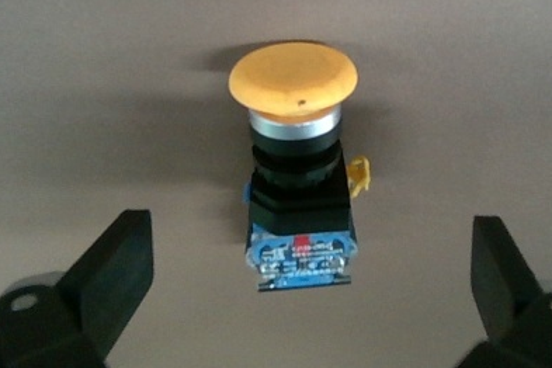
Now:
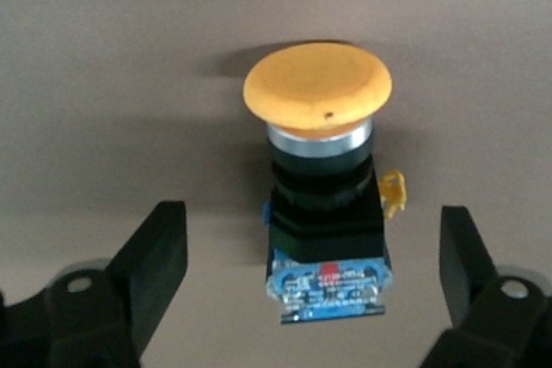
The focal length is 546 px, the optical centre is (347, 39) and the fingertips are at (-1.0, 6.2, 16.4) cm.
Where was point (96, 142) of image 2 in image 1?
[94, 126]
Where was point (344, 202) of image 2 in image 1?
[316, 181]
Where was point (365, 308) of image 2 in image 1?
[333, 277]
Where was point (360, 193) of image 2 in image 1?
[329, 173]
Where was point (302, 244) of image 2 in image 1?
[277, 218]
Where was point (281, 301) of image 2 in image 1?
[259, 270]
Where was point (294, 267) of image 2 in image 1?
[270, 239]
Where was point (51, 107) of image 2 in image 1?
[54, 96]
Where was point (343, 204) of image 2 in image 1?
[314, 182]
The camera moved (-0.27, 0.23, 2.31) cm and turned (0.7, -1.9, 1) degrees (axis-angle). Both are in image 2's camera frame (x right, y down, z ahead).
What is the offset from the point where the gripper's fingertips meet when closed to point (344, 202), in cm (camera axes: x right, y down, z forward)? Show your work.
Match in image 1: (316, 181)
Lens distortion: small
Without the rotation = (316, 181) rotated by (-0.7, 1.9, -1) degrees = (337, 188)
Disparity in y = 188 − 202 = -14 px
Pixels from centre = 188 − 39 = 149 px
Depth = (focal length × move down − pixels from centre × move ahead) / disparity = (546 × 0.23 − 149 × 2.31) / (-14) = (125.58 − 344.19) / (-14) = -218.61 / (-14) = 15.6 cm
Right of the camera = (x − centre x) × depth / focal length = (344 − 347) × 15.6 / 546 = -0.1 cm
Down from the camera = (y − centre y) × depth / focal length = (202 − 39) × 15.6 / 546 = 4.7 cm
From the fingertips = (right, down, depth) − fingertips = (-0.1, 4.7, 15.6) − (-1.0, 6.2, 16.4) = (0.9, -1.5, -0.8) cm
Is that point where the fingertips would close? maybe
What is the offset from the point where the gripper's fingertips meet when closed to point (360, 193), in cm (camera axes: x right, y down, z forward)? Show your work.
Match in image 1: (329, 173)
Lens distortion: small
Without the rotation = (329, 173) rotated by (-0.7, 1.9, -1) degrees = (349, 180)
Disparity in y = 180 − 193 = -13 px
Pixels from centre = 180 − 39 = 141 px
Depth = (focal length × move down − pixels from centre × move ahead) / disparity = (546 × 0.23 − 141 × 2.31) / (-13) = (125.58 − 325.71) / (-13) = -200.13 / (-13) = 15.4 cm
Right of the camera = (x − centre x) × depth / focal length = (360 − 347) × 15.4 / 546 = 0.4 cm
Down from the camera = (y − centre y) × depth / focal length = (193 − 39) × 15.4 / 546 = 4.3 cm
From the fingertips = (right, down, depth) − fingertips = (0.4, 4.3, 15.4) − (-1.0, 6.2, 16.4) = (1.4, -1.9, -1.0) cm
Is that point where the fingertips would close? no
